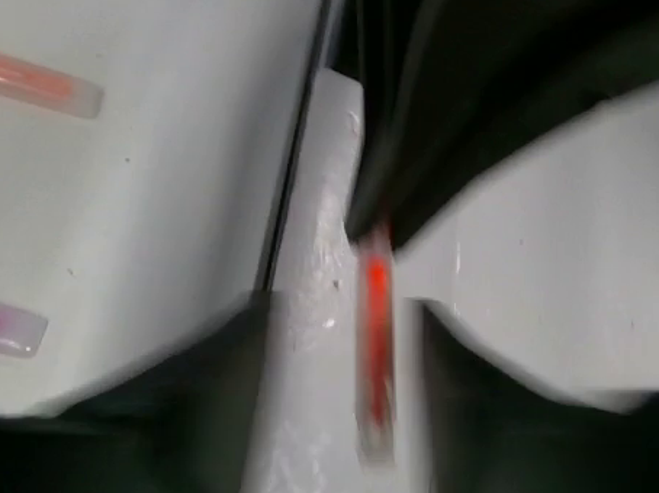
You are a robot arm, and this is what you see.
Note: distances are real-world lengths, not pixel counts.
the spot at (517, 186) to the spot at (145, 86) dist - 13 inches.
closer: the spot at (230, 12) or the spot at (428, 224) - The spot at (428, 224).
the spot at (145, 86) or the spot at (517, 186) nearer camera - The spot at (145, 86).
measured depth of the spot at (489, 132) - 5 inches.
